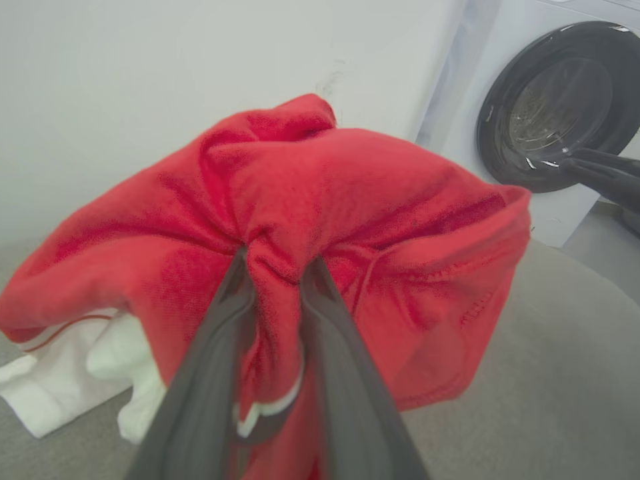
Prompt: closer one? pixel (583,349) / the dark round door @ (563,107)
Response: pixel (583,349)

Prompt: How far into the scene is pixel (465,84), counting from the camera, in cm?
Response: 109.5 cm

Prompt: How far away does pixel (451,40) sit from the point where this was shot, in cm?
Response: 101.6 cm

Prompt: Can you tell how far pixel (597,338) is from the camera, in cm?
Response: 34.7 cm

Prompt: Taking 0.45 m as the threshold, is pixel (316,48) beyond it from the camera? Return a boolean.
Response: true

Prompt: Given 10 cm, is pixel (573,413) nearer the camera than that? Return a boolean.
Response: false

